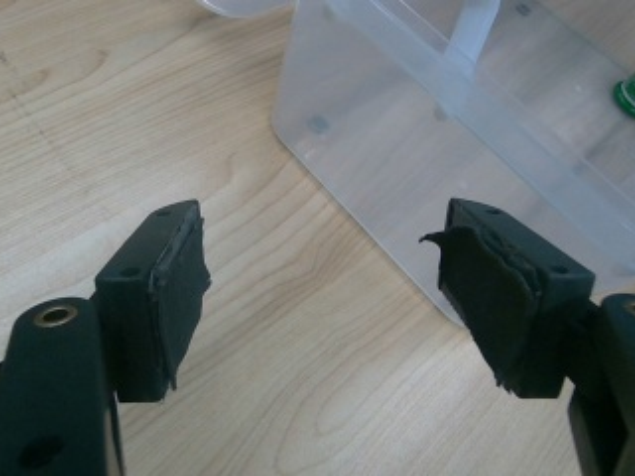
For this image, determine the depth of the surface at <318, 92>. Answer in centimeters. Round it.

About 20cm

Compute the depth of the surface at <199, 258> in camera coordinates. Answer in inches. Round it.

About 4in

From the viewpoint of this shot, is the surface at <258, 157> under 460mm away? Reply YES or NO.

YES

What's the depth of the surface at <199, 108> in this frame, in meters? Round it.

About 0.24m

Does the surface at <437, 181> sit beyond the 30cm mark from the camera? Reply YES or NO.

NO

